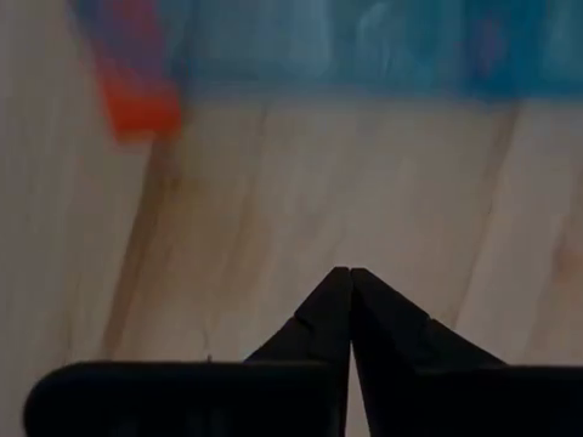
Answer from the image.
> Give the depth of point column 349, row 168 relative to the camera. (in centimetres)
14.8
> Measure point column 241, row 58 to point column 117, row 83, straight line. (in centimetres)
3.9
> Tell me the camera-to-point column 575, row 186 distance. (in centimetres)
18.3
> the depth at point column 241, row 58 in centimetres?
13.2
